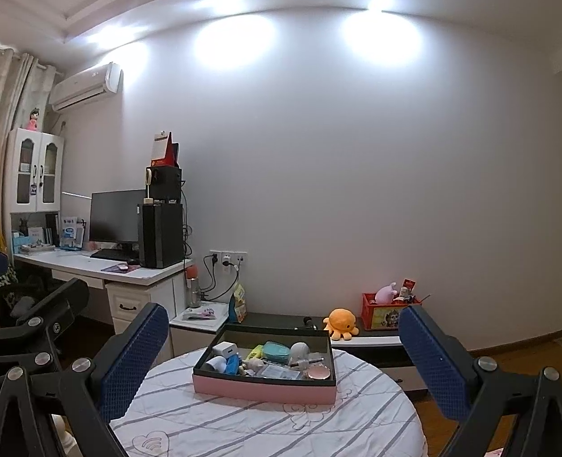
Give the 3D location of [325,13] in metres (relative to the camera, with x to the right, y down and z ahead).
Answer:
(0.324, -1.560, 1.538)

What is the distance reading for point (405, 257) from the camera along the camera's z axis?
5.179 ft

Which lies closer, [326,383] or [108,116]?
[326,383]

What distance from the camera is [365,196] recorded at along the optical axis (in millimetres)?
1591

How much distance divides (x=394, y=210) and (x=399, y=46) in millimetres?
1174

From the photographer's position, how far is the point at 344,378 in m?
0.53

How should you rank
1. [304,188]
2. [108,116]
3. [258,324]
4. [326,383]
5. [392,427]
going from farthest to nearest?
[108,116] > [304,188] > [258,324] > [326,383] > [392,427]

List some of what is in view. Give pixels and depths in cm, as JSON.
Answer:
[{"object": "low dark bench", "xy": [377, 342], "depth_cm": 127.0}, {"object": "white wooden desk", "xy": [78, 263], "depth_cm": 140.2}, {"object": "orange plush octopus", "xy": [342, 323], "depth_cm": 134.8}, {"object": "pink-sided rectangular cardboard tray", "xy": [263, 389], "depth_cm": 45.3}]

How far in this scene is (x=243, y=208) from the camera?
168.5 centimetres

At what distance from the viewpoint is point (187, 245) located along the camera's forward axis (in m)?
1.75

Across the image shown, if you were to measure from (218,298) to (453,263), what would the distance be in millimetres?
1550

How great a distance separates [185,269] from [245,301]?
0.43 meters

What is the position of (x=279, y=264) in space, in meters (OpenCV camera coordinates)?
(-0.011, 0.219, 1.674)

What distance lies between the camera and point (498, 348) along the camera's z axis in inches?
58.71

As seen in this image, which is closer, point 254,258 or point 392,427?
point 392,427

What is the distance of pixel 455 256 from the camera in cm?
153.3

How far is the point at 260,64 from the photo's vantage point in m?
1.62

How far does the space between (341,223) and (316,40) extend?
1.26 metres
